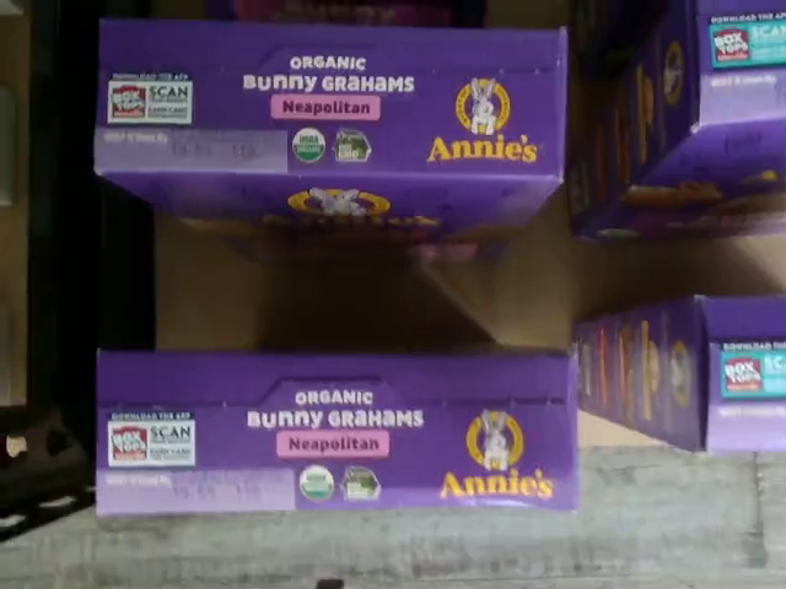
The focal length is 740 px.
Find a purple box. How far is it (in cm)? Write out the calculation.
Pixel: (205, 432)
Edges: (98, 433), (575, 433)
Size in the image = 575 - 98 = 477 px
True size ≈ 13.4 cm
Depth = focal length · true size / size in the image = 740 · 13.4 / 477 = 20.8 cm
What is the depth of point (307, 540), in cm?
47.6
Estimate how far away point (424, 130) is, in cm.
21.5
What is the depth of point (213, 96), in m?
0.219
